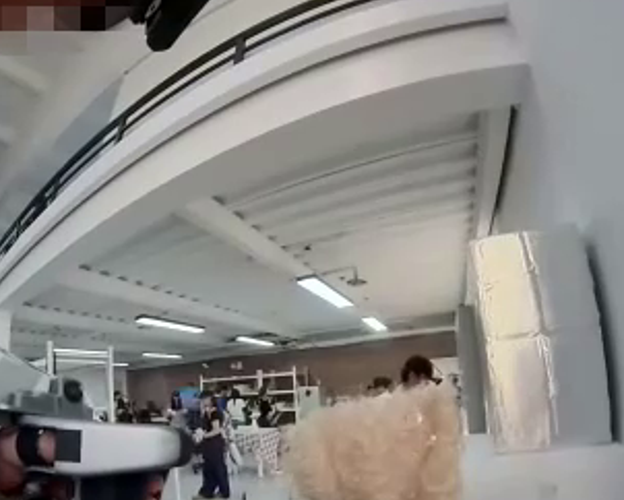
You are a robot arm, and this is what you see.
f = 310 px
[request] In this image, which is closer: the spot at pixel 315,224 or the spot at pixel 151,222?
[reply] spot at pixel 151,222
[request] Which object, the spot at pixel 474,89 or the spot at pixel 199,222, has more distance to the camera?
[reply] spot at pixel 199,222
[request] Camera distance of the spot at pixel 73,459? Measure in metres. Just the number.
[reply] 0.12
[request] Estimate how far from the lens the spot at pixel 145,125 is. Measure in metres. Just the number.
[reply] 1.93
[request] Range to the spot at pixel 319,104? Measure in metres. Just the number.
[reply] 1.43
